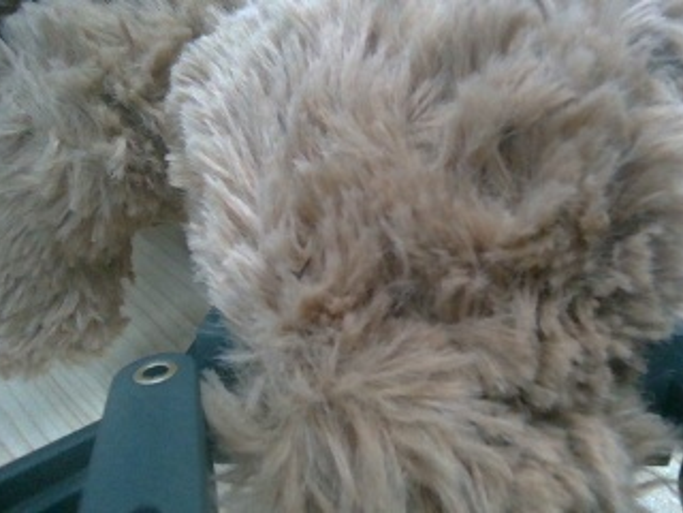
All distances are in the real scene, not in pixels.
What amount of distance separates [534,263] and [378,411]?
31 millimetres

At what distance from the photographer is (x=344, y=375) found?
68mm

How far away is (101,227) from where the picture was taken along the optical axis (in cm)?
13.0

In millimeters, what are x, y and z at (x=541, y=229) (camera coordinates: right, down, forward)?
(30, -4, 67)

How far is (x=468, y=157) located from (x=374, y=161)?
15mm

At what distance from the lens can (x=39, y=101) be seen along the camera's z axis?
0.390 feet

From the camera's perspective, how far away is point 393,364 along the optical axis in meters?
0.067

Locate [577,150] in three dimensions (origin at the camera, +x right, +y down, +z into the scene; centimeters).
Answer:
(3.5, -1.6, 6.7)

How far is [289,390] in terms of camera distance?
0.228 ft

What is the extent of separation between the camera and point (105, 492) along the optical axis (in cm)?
5.5

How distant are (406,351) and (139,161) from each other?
0.094 meters

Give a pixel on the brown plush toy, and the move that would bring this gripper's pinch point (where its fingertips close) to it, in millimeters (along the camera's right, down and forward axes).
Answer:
[445,266], offset (-3, -5, -42)

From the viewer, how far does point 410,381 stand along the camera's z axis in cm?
6.6

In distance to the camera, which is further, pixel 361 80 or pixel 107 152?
pixel 107 152

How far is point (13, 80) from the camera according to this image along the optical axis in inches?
4.78

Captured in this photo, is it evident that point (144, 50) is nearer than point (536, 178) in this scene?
No

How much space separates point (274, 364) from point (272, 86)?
0.047 metres
